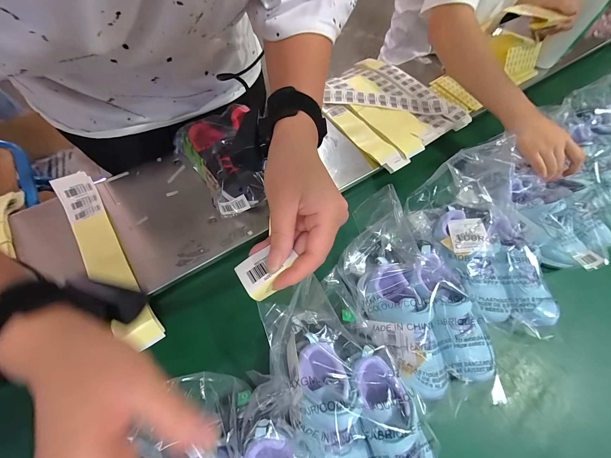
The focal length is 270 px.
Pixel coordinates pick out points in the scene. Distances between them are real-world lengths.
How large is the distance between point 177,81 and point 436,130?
502mm

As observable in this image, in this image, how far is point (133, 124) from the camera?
0.432 meters

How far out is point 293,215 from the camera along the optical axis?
0.719 ft

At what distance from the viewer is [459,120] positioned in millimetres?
589

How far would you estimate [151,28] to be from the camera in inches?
9.97

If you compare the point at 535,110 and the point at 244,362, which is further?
the point at 535,110

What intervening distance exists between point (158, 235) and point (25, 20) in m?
0.335

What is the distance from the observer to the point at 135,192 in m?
0.476

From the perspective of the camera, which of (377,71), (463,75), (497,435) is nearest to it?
(497,435)

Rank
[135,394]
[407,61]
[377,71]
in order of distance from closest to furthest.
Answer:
[135,394] < [377,71] < [407,61]

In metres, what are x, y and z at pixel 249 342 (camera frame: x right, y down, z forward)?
(-0.083, 0.166, 0.393)

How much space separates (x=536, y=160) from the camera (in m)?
0.485

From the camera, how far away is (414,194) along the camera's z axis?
17.82 inches

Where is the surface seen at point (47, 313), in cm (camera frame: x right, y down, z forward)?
(-17.1, 5.6, 17.8)

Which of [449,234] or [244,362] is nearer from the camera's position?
[244,362]

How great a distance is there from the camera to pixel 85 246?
0.407 meters

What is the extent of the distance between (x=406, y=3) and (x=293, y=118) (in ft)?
2.329

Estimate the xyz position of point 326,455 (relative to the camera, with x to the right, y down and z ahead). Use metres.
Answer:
(0.023, 0.249, 0.294)

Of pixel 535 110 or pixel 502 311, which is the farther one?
pixel 535 110

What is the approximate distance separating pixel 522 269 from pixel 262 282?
406 mm

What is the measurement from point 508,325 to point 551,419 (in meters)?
0.122

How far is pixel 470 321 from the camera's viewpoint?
1.201 ft

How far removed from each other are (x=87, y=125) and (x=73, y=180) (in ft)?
0.326
